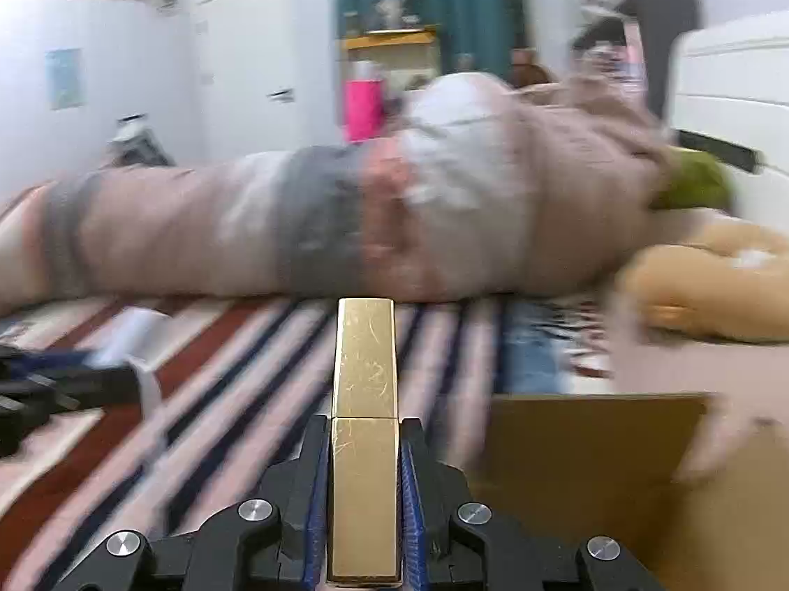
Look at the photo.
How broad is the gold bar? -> ~1.7 cm.
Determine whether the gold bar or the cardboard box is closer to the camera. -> The gold bar.
